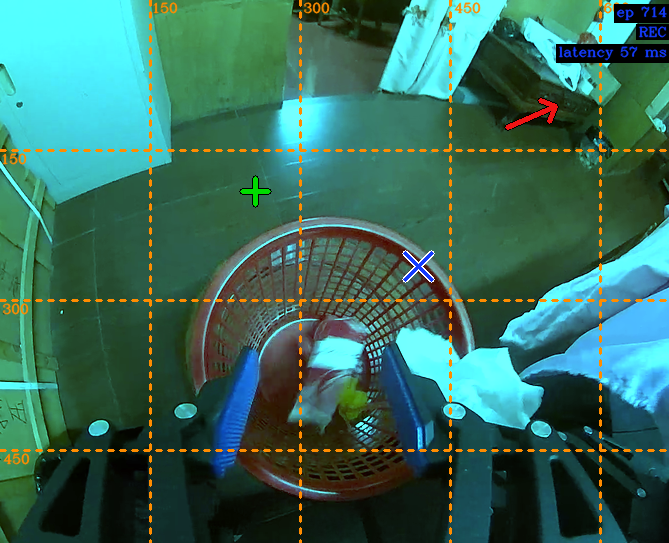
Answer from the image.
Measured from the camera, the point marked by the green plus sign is 0.890 m away.
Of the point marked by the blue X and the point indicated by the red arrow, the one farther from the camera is the point indicated by the red arrow.
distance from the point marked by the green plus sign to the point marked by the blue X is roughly 0.762 m
